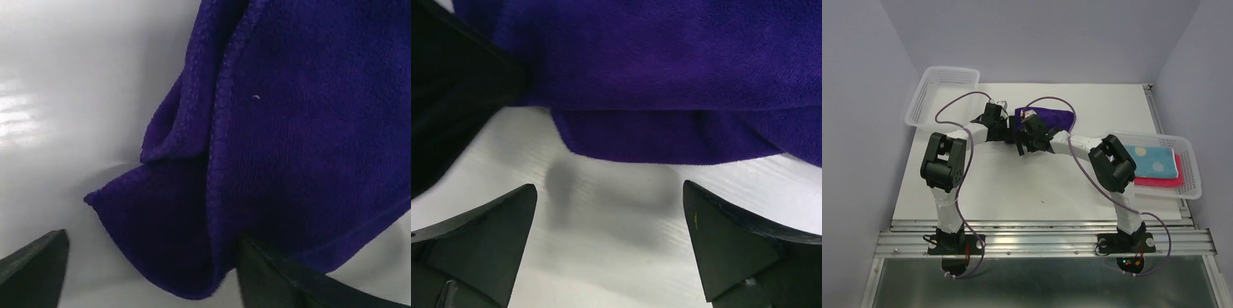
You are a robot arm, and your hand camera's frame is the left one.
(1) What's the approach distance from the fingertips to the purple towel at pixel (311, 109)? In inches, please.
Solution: 1.3
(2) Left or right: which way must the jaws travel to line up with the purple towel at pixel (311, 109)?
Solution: right
